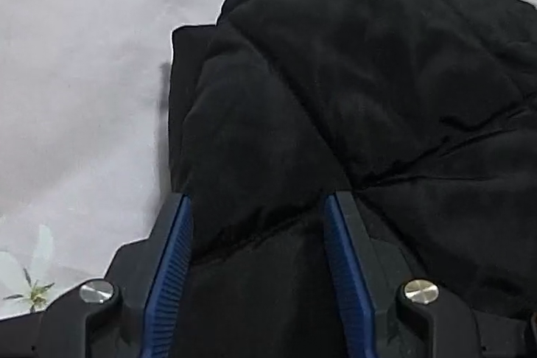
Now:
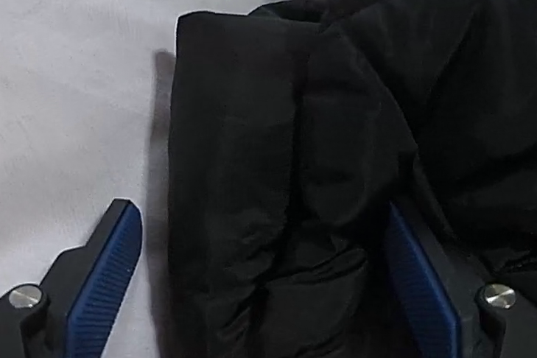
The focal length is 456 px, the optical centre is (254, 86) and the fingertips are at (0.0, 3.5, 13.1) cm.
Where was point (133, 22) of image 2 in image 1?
[145, 48]
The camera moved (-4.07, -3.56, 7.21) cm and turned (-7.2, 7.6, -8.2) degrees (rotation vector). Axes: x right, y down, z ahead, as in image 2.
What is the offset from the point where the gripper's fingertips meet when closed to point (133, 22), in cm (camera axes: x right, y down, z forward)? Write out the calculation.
Match in image 1: (145, 48)
Lens distortion: small
Without the rotation = (145, 48) rotated by (7.2, -7.6, 8.2) degrees = (87, -34)
Parallax in y = -34 - 22 = -56 px
Pixels from centre = -34 - 86 = -120 px
Depth = (focal length · move down - pixels from centre · move ahead) / parallax = (456 · (-3.56) - (-120) · 7.21) / (-56) = (-1623.36 - (-865.2)) / (-56) = -758.16 / (-56) = 13.5 cm
Right of the camera ≈ -3.7 cm
Down from the camera ≈ -2.0 cm
Offset = (right, down, depth) - fingertips = (-3.7, -2.0, 13.5) - (0.0, 3.5, 13.1) = (-3.7, -5.5, 0.4) cm
Between the fingers? no
